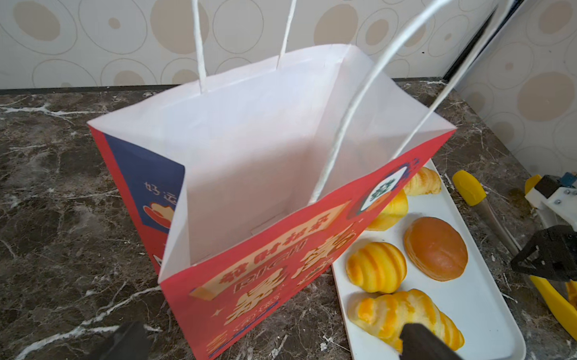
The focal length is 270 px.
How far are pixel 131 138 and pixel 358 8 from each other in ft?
1.96

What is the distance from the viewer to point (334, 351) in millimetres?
348

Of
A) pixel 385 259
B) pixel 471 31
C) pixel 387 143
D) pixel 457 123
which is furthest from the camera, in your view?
pixel 471 31

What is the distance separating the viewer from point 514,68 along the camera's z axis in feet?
2.33

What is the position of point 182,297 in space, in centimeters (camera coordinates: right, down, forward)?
(-4.8, 5.0, 11.8)

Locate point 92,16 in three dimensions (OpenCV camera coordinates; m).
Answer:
(-0.331, -0.259, 0.431)

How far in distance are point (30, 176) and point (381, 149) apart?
48.0 cm

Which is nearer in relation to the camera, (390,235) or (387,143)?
(387,143)

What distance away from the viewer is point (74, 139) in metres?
0.42

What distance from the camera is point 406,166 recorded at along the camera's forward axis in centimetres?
19.8

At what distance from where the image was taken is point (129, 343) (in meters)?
0.08

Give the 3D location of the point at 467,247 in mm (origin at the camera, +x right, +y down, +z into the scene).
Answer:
(311, 111, 484)

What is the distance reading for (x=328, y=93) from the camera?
0.895 ft

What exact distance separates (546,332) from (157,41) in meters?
0.80

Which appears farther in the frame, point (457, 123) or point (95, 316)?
point (457, 123)

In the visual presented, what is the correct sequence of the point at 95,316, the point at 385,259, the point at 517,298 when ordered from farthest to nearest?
the point at 517,298 → the point at 385,259 → the point at 95,316

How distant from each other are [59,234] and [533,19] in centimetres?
103.0

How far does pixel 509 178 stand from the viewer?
2.037 ft

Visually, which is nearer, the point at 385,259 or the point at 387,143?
the point at 387,143

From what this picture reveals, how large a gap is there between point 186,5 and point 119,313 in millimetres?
475

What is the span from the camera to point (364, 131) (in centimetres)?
25.1

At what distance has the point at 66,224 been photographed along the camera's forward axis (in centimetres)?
34.6

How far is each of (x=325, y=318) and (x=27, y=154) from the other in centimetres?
50.1
